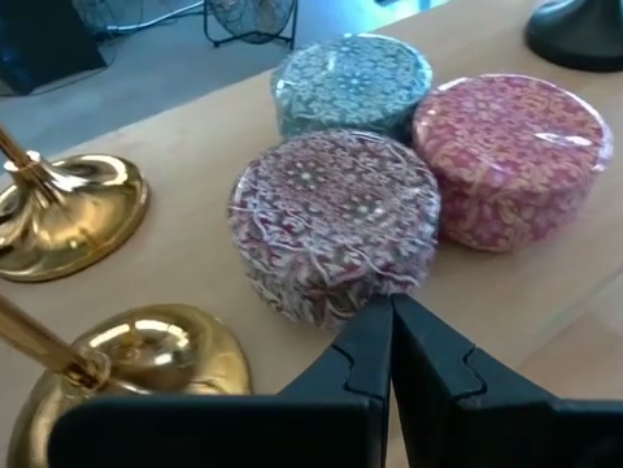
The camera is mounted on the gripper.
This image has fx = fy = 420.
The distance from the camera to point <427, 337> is 7.6 cm.
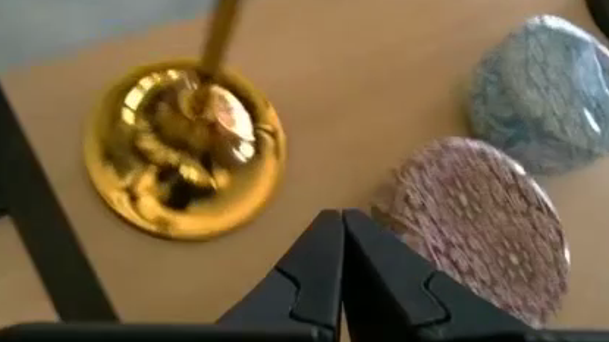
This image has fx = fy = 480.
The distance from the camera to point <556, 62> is 18.4 cm.
